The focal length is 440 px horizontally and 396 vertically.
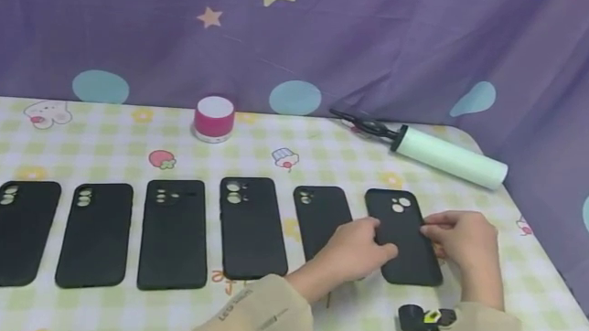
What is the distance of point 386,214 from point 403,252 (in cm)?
6.5

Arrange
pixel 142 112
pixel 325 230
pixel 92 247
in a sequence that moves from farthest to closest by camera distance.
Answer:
pixel 142 112 → pixel 325 230 → pixel 92 247

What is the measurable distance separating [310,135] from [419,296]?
0.301 meters

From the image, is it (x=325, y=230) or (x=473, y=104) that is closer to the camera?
(x=325, y=230)

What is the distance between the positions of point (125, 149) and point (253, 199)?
0.668 ft

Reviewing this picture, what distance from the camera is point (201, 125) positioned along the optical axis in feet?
2.087

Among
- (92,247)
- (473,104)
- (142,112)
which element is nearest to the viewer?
(92,247)

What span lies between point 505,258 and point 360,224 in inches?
10.20

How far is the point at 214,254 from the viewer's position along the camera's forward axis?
1.733 feet

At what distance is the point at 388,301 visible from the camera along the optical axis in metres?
0.546

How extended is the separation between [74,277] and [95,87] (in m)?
0.324

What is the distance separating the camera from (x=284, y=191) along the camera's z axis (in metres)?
0.618

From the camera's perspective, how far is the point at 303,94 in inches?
27.76

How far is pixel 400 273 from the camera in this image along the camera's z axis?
0.566 m

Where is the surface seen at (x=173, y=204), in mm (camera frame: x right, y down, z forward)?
(-157, 55, 561)

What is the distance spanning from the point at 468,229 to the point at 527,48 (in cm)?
33.9

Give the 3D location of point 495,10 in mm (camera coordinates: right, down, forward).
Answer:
(274, -236, 601)

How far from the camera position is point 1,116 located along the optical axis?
60.6 centimetres

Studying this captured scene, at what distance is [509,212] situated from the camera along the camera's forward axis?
68.5 cm

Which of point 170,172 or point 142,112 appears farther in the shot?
point 142,112

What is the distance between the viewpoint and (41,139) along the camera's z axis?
0.594 m

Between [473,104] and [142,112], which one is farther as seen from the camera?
[473,104]

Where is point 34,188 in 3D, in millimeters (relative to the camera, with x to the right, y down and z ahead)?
(-329, 33, 531)
